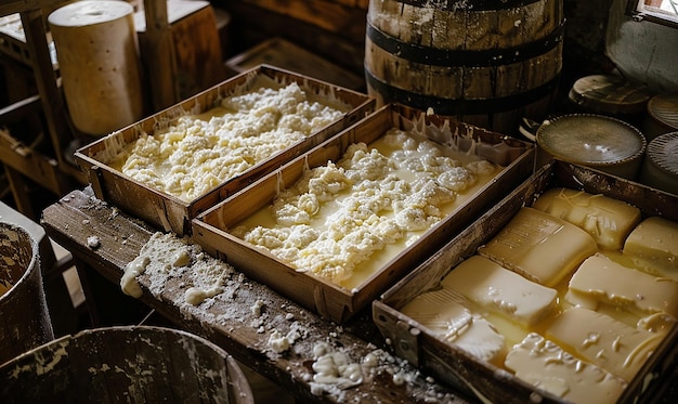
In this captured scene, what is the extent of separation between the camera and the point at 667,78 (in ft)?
10.2

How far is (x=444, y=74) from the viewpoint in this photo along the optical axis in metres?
2.76

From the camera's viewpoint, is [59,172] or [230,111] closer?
[230,111]

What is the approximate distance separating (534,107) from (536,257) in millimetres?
972

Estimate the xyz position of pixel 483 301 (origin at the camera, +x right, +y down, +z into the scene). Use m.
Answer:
(0.46, 0.32, 2.04)

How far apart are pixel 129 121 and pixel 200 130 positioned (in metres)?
1.36

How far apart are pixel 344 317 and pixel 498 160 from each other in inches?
40.9

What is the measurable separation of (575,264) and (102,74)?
298 centimetres

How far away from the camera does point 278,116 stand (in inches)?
123

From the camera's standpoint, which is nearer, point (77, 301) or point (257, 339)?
point (257, 339)

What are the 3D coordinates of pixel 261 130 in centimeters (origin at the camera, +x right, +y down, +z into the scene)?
(-36, -33, 300)

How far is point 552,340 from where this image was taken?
6.32 feet

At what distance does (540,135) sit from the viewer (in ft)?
8.87

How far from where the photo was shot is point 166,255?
245 cm

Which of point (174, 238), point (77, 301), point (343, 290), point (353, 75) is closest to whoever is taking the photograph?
point (343, 290)

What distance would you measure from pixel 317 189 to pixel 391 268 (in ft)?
2.02

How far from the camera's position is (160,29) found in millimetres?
4004

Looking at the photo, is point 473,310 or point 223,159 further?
point 223,159

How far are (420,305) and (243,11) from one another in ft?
13.4

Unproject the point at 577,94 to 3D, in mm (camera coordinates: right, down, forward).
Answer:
(1137, -511, 3053)

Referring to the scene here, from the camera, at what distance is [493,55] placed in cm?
268

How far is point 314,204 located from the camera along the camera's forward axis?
251 cm

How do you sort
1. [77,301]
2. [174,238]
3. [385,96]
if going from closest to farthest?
[174,238], [385,96], [77,301]
